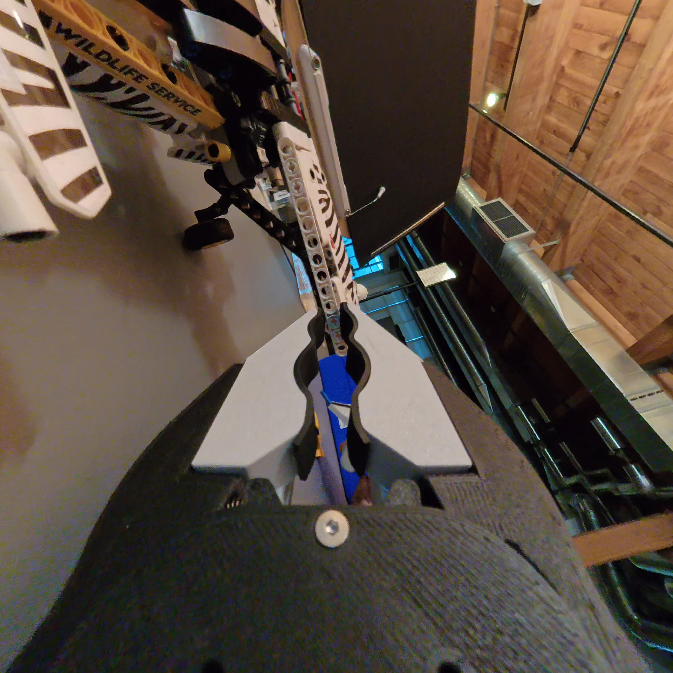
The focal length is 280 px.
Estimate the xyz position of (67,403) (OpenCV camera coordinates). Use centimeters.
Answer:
(-8.3, 2.0, 8.7)

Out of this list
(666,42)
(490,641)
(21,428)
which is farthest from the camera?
(666,42)

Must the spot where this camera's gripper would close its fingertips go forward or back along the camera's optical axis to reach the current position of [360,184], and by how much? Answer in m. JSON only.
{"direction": "forward", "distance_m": 0.322}

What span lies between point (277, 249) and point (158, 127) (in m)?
0.44

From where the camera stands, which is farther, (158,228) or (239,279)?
(239,279)

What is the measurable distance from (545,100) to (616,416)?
315.2 cm

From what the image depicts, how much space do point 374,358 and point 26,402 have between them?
0.10 metres

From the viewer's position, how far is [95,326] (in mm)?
104

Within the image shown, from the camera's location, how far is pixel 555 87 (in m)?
2.82

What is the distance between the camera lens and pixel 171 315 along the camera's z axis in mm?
152

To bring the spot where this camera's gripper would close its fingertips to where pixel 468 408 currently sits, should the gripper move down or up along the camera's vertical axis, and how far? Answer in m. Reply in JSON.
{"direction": "down", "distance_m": 0.035}

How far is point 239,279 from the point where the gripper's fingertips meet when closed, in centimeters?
16.1

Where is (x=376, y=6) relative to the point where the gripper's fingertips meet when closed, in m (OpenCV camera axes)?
(0.048, -0.383, 0.187)

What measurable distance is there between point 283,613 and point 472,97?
525.9 centimetres

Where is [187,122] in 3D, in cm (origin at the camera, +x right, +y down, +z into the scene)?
(-5.7, -8.2, 10.8)

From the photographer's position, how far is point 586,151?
107.14 inches

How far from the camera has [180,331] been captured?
0.15 m

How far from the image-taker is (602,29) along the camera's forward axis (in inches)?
90.22

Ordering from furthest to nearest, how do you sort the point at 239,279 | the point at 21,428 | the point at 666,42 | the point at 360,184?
the point at 666,42 > the point at 360,184 > the point at 239,279 > the point at 21,428

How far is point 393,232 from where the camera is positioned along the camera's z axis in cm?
59.3

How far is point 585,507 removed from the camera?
309.1 cm

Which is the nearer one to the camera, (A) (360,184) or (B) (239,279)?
(B) (239,279)

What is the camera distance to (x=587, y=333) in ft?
7.97

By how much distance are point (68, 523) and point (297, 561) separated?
0.246ft

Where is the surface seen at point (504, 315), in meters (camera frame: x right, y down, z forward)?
(2.714, -0.337, 4.568)

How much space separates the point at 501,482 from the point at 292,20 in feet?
1.49
